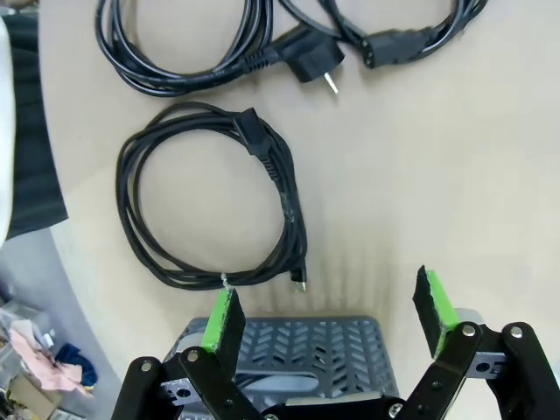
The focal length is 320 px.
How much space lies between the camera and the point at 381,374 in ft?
0.705

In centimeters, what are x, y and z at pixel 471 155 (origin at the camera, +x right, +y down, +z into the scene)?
(15.6, -4.9, 22.6)

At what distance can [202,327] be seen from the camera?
0.297 meters

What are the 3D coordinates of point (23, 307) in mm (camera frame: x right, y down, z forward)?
(-1938, 695, 1741)

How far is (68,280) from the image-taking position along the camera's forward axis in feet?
5.216

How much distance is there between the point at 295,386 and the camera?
0.696 ft

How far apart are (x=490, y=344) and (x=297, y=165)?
0.192 m

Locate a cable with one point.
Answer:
[267, 153]

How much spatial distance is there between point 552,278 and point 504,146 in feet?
0.565

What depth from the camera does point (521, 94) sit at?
201 mm

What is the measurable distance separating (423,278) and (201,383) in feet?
0.330

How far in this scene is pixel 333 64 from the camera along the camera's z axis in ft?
0.629

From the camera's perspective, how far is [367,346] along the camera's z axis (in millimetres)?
247

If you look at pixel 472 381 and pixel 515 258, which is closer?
pixel 515 258

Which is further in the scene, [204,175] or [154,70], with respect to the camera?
[204,175]

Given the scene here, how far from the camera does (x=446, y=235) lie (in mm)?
252

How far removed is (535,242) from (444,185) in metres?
0.129

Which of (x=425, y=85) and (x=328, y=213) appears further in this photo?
(x=328, y=213)
